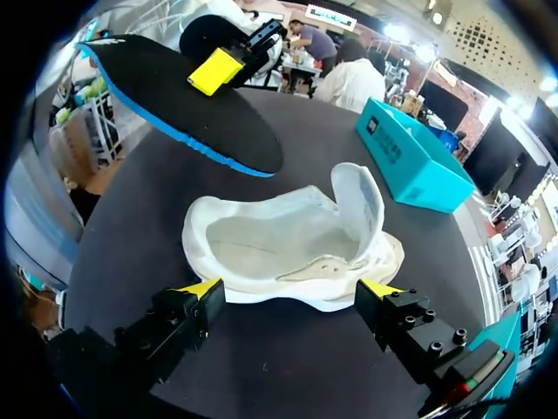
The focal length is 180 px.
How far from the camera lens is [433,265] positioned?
302 millimetres

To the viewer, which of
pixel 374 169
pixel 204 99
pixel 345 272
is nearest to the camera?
pixel 204 99

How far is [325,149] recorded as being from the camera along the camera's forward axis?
0.443m

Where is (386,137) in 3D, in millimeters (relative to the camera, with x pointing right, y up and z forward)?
(260, 210, 421)

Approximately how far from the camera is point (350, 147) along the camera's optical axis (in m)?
0.486

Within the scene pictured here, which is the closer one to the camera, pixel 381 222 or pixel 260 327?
pixel 381 222

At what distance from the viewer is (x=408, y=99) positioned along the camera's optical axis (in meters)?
3.629

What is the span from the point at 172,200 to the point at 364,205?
0.282 meters

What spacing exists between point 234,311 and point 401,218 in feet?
1.227

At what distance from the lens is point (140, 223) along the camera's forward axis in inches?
8.59

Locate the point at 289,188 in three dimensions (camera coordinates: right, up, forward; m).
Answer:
(-0.003, 0.048, 0.331)

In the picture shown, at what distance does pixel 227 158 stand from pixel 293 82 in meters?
3.244

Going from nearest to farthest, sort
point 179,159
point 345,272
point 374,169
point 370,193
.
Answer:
point 370,193 → point 345,272 → point 179,159 → point 374,169

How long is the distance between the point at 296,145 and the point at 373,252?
0.333 metres

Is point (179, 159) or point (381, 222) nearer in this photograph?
point (381, 222)

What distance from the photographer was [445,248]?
34.5 cm

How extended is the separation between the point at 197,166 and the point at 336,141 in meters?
0.372

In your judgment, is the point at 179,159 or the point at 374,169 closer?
the point at 179,159

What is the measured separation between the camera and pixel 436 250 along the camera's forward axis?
332 millimetres

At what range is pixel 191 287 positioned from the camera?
8.2cm

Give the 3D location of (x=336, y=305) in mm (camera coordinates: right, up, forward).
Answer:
(55, -112, 203)

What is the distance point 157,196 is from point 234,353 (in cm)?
26.8

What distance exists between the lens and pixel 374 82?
84.0cm
